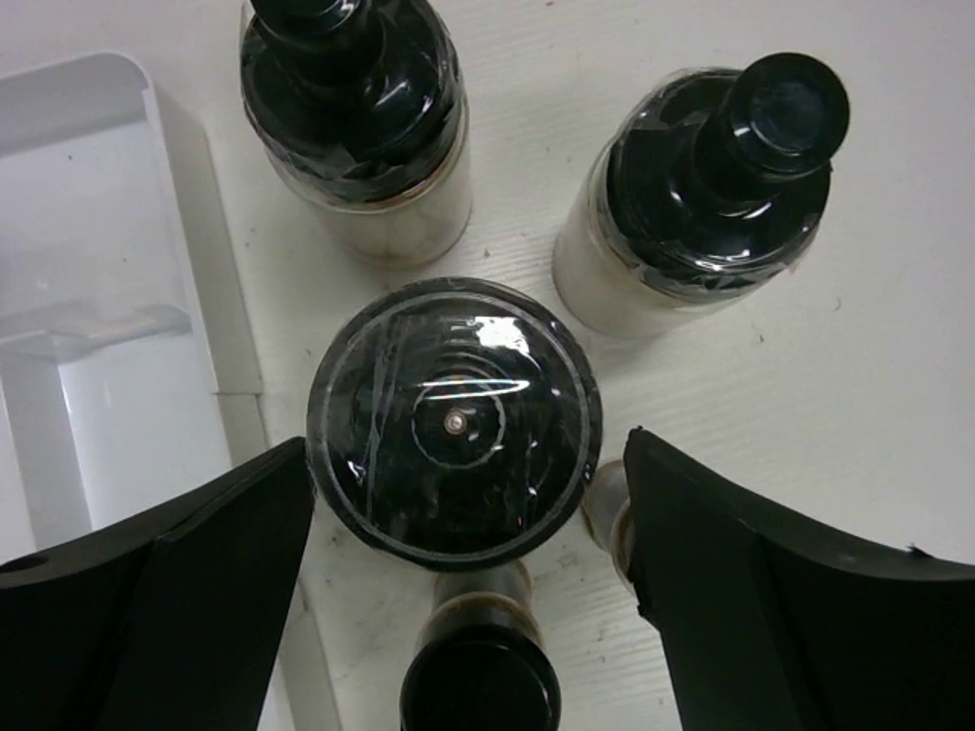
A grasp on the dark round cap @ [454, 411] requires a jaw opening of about 0.062 metres.
